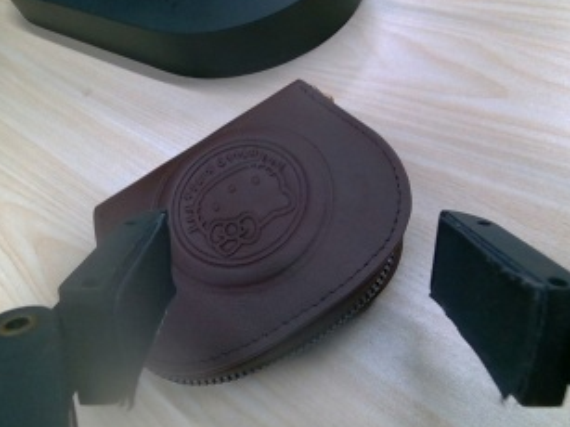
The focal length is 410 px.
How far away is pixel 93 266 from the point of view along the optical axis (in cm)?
7.2

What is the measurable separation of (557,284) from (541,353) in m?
0.012

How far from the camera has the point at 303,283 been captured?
12.1 cm

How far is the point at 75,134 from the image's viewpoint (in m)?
0.217

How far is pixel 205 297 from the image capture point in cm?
12.6

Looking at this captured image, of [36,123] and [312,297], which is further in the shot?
[36,123]

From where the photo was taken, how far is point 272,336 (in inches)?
4.60

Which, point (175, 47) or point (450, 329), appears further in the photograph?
point (175, 47)

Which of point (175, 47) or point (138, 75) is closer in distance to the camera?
point (175, 47)

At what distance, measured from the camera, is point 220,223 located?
13.6cm

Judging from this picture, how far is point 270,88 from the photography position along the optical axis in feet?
0.682

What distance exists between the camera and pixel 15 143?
0.730 feet

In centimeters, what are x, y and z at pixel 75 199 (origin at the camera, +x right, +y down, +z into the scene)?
(-10.3, -0.7, 19.2)

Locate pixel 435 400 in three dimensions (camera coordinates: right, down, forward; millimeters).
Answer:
(46, 57, 125)

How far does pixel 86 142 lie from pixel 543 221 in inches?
8.41

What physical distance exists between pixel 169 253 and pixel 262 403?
2.64 inches
